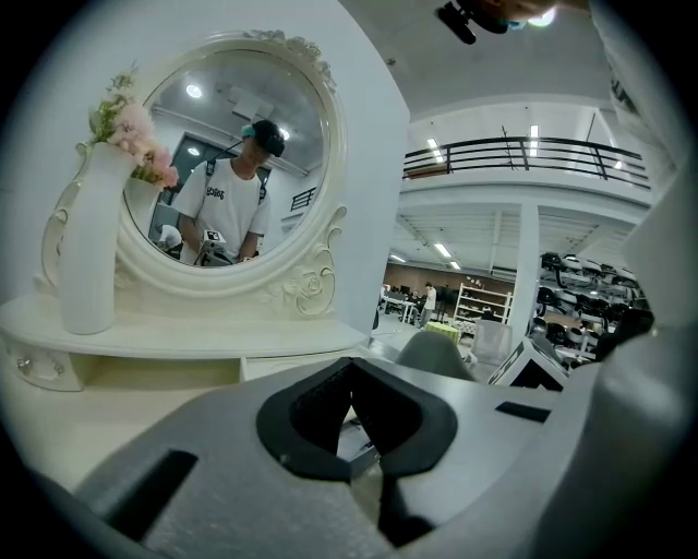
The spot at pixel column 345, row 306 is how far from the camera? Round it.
21in

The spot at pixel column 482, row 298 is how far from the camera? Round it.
184in

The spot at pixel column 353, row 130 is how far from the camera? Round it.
17in

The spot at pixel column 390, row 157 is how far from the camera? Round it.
24in

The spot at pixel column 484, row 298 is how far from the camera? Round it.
183in

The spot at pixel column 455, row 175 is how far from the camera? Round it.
77in

